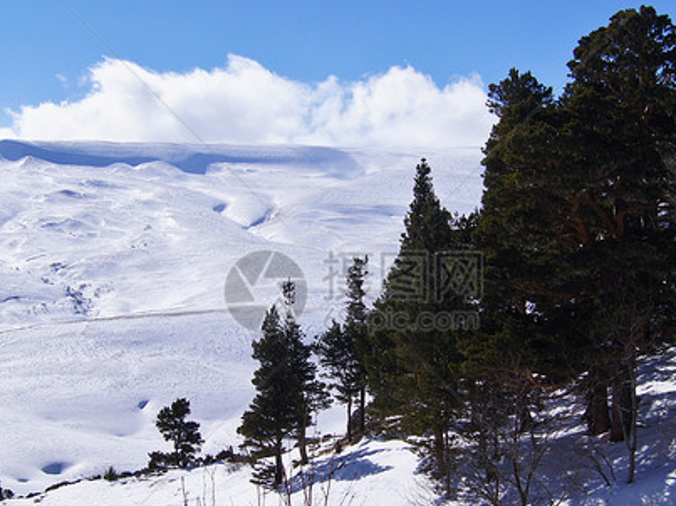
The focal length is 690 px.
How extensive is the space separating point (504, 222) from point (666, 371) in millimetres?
10080

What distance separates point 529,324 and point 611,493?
187 inches

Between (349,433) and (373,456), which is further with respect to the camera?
(349,433)

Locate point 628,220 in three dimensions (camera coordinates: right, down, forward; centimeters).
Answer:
(797, -86, 1888)

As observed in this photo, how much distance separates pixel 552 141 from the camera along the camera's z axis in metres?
17.5

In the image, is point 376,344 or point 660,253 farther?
point 376,344

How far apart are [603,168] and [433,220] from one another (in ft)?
25.9

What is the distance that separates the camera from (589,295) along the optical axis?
18.7m

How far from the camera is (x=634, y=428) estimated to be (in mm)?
16799

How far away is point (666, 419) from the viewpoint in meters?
19.1

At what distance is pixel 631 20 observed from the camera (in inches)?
720

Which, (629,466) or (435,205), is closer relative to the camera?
(629,466)

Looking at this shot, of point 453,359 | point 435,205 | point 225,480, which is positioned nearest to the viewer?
point 453,359

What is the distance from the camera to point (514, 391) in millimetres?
18187

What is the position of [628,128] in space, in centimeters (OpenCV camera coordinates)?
(754, -319, 1799)

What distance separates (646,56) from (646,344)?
7637 millimetres

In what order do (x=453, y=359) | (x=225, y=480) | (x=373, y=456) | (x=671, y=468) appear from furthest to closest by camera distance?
(x=225, y=480) > (x=373, y=456) > (x=453, y=359) > (x=671, y=468)

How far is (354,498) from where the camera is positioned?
2577 cm

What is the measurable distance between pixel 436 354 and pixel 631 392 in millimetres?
6079

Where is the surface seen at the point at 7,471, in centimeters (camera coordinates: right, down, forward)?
(-3423, 2289, 7176)

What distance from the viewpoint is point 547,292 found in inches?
741

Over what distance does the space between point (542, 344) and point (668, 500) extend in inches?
194

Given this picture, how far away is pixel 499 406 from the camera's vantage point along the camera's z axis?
17.5 metres
